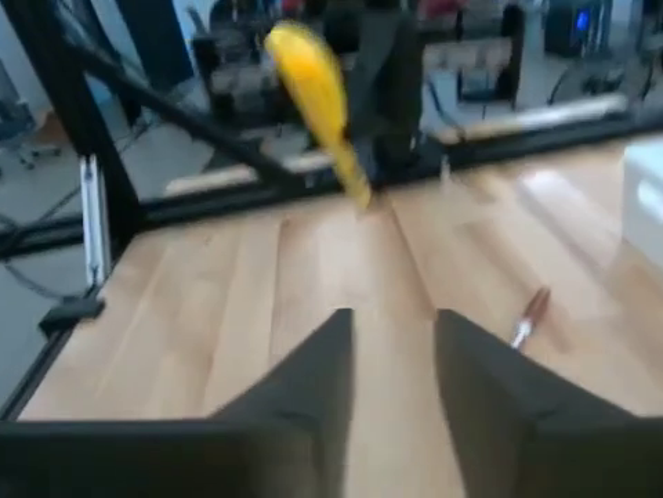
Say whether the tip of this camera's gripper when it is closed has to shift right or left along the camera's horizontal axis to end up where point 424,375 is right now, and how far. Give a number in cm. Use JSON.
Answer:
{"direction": "right", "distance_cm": 4.9}

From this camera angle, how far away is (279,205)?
59.7 centimetres

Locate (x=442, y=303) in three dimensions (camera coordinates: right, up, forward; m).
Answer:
(0.093, -0.046, 0.371)

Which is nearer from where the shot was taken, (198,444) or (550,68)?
(198,444)

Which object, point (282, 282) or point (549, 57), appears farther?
point (549, 57)

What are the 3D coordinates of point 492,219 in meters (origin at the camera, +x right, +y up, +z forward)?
(0.172, 0.032, 0.472)

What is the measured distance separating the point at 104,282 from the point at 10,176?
445.0 centimetres

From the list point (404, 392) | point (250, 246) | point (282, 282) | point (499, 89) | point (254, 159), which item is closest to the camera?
point (499, 89)

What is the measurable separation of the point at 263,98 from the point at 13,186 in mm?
4404

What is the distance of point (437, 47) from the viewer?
0.814 ft

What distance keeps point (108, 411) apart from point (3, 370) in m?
0.172

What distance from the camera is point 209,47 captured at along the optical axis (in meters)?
0.271

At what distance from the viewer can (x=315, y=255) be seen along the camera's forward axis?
47.5 centimetres

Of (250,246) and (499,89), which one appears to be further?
(250,246)

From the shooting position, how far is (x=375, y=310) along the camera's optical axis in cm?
38.1

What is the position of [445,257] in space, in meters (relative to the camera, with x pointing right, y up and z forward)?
(0.109, -0.009, 0.426)

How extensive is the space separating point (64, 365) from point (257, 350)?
175 millimetres

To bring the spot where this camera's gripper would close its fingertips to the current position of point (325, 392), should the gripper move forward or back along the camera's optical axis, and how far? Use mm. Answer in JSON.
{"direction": "back", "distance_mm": 42}

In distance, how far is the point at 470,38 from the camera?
24.7 cm

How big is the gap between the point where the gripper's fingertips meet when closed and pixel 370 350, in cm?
24.0

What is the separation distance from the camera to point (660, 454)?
3.7 centimetres

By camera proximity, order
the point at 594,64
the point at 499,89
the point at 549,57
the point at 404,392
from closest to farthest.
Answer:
the point at 499,89, the point at 404,392, the point at 594,64, the point at 549,57

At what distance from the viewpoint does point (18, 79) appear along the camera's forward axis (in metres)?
4.167

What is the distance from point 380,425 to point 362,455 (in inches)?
0.91

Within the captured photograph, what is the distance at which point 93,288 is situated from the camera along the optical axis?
0.502 meters

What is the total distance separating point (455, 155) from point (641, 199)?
27.2 cm

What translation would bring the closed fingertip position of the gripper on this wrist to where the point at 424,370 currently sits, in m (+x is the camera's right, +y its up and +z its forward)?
(0.049, -0.066, 0.205)
